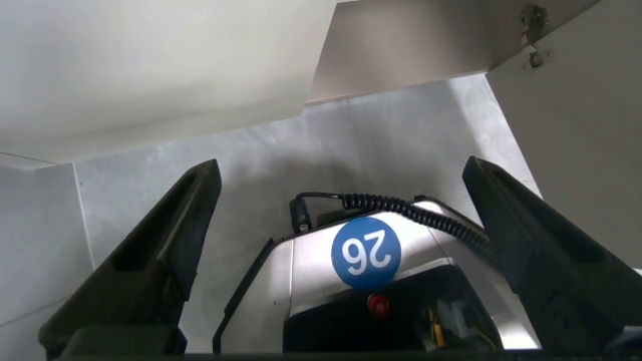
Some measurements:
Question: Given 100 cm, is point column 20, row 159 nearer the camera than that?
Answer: Yes.

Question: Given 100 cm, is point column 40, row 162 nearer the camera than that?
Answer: Yes.

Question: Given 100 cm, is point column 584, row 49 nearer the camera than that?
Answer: Yes.

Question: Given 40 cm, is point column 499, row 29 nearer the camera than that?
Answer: No.

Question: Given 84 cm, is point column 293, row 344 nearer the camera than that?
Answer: Yes.

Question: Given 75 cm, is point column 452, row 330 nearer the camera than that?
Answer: Yes.

